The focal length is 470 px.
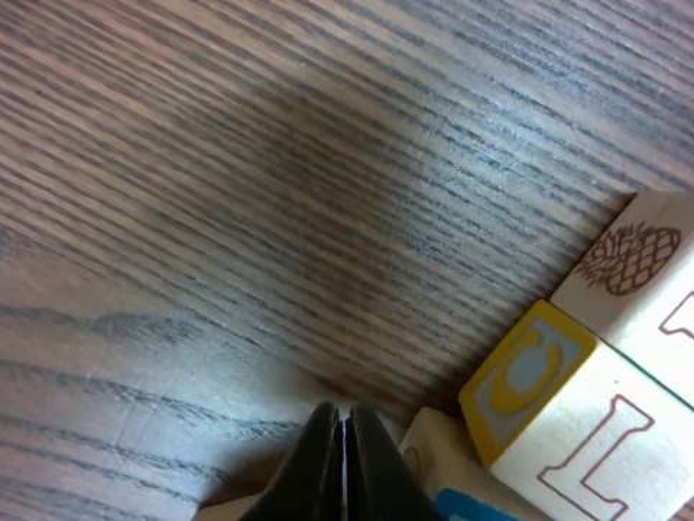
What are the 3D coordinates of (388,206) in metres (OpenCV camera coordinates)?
(0.009, -0.012, 0.103)

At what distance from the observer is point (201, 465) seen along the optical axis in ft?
0.380

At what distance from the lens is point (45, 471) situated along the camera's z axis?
0.118 metres

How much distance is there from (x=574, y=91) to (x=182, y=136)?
8.4 cm

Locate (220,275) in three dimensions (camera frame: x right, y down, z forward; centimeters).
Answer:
(-2.9, 0.3, 10.8)

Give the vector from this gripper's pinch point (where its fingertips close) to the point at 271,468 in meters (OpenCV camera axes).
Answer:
(-0.017, 0.017, 0.020)

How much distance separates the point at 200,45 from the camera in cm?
9.9

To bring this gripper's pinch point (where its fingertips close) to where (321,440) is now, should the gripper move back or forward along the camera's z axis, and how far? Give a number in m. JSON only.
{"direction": "back", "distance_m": 0.020}

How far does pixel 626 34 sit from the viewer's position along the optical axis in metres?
0.095

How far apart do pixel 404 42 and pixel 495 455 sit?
8.2 cm

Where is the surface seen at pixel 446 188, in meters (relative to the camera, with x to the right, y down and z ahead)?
(0.021, -0.016, 0.102)

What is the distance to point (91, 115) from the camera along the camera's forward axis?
103mm

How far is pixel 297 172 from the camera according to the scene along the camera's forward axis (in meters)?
0.103

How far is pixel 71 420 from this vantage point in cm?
11.5

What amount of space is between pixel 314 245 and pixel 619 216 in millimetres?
67

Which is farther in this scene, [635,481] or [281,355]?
[281,355]

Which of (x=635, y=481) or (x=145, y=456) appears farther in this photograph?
(x=145, y=456)

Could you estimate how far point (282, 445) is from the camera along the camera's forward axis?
0.114 meters

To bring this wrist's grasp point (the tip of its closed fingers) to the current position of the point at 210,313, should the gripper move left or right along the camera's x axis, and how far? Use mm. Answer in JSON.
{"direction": "left", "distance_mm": 31}

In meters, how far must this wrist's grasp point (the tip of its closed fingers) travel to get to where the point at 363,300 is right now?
0.029

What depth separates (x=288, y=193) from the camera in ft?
0.341

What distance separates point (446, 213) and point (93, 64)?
0.084 meters

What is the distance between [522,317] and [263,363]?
60 millimetres

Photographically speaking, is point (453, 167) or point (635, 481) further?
point (453, 167)

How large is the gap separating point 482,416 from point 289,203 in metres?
0.060
